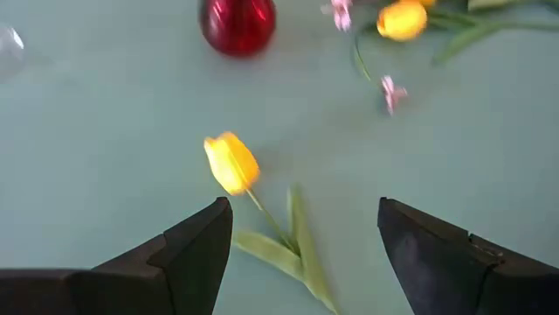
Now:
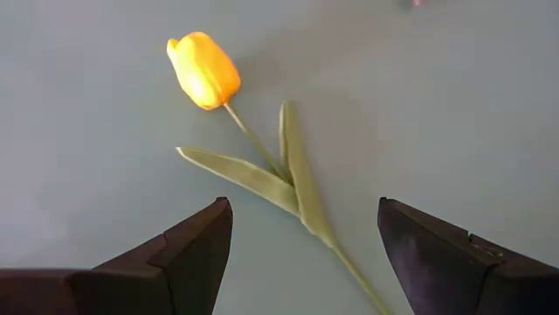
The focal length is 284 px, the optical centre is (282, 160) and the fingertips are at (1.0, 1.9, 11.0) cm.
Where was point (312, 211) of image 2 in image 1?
[315, 277]
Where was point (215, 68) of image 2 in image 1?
[241, 161]
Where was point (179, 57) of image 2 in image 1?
[214, 153]
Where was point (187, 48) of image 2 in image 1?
[221, 147]
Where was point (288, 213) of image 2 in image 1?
[297, 281]
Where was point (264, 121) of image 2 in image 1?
[276, 201]
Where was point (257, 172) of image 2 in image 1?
[272, 246]
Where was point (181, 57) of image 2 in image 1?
[216, 153]
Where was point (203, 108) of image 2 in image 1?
[230, 192]
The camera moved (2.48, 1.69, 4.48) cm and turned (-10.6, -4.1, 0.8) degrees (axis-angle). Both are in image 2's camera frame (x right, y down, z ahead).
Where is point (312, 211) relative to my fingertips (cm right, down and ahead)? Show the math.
Same point in image 1: (315, 277)
Lens distortion: small
Without the rotation = (315, 277) rotated by (10.6, 4.1, -0.8) degrees = (335, 220)
Disparity in x = 335 - 312 = 23 px
Pixels from centre = 335 - 282 = 53 px
Depth = (focal length * move right - pixels from centre * move ahead) / disparity = (284 * 2.48 - 53 * 4.48) / 23 = (704.32 - 237.44) / 23 = 466.88 / 23 = 20.3 cm
Right of the camera = (x - centre x) * depth / focal length = (312 - 282) * 20.3 / 284 = 2.1 cm
Down from the camera = (y - centre y) * depth / focal length = (211 - 160) * 20.3 / 284 = 3.6 cm
From the fingertips = (right, down, depth) - fingertips = (2.1, 3.6, 20.3) - (1.0, 1.9, 11.0) = (1.1, 1.7, 9.3) cm
Would closing now pinch that exact spot? no
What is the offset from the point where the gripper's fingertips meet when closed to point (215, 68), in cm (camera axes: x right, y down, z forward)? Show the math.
Same point in image 1: (241, 161)
Lens distortion: small
Without the rotation = (241, 161) rotated by (10.6, 4.1, -0.8) degrees = (261, 109)
Disparity in x = 261 - 215 = 46 px
Pixels from centre = 261 - 282 = -21 px
Depth = (focal length * move right - pixels from centre * move ahead) / disparity = (284 * 2.48 - (-21) * 4.48) / 46 = (704.32 - (-94.08)) / 46 = 798.4 / 46 = 17.4 cm
Right of the camera = (x - centre x) * depth / focal length = (215 - 282) * 17.4 / 284 = -4.1 cm
Down from the camera = (y - centre y) * depth / focal length = (68 - 160) * 17.4 / 284 = -5.6 cm
From the fingertips = (right, down, depth) - fingertips = (-4.1, -5.6, 17.4) - (1.0, 1.9, 11.0) = (-5.1, -7.5, 6.4) cm
Would closing now pinch that exact spot? no
